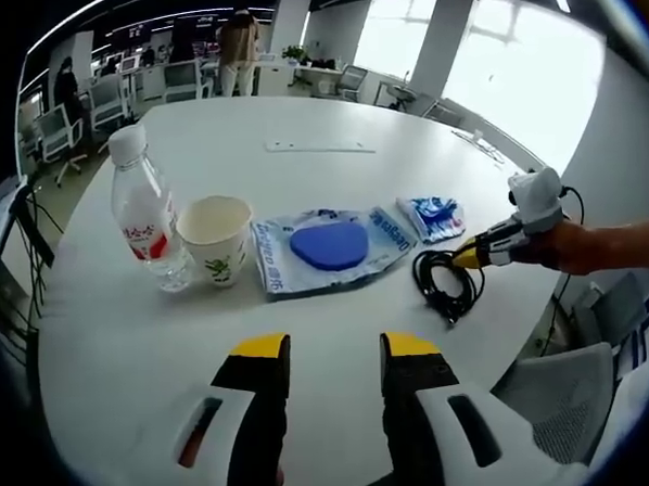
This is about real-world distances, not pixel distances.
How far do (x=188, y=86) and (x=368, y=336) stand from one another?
2.65 meters

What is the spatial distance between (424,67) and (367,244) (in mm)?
3207

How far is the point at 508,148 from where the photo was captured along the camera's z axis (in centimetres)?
163.1

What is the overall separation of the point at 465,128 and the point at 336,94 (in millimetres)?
1766

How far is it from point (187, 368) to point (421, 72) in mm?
3456

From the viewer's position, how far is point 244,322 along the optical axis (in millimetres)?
214

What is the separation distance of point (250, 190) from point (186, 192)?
11.4cm

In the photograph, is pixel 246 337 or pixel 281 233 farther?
pixel 281 233

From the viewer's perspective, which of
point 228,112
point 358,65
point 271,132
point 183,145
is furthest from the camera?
point 358,65

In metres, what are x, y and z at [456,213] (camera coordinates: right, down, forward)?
(0.263, -0.058, 0.402)

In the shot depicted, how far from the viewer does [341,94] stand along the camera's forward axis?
2572 mm

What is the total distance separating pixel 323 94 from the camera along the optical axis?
9.257 ft

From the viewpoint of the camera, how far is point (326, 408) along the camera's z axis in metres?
0.17

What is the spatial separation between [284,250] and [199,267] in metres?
0.11

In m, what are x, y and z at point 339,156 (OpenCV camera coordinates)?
(0.033, -0.200, 0.507)

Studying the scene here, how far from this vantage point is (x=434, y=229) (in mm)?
366

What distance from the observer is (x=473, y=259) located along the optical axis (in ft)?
0.89

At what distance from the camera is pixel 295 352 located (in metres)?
0.20

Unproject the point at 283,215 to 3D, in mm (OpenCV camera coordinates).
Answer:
(-60, -41, 333)

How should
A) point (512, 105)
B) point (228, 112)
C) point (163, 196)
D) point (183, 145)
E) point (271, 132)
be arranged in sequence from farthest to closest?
point (512, 105)
point (228, 112)
point (271, 132)
point (183, 145)
point (163, 196)

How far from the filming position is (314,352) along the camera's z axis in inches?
8.16

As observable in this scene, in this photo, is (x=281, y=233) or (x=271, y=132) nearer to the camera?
(x=281, y=233)

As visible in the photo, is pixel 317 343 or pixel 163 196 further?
pixel 317 343
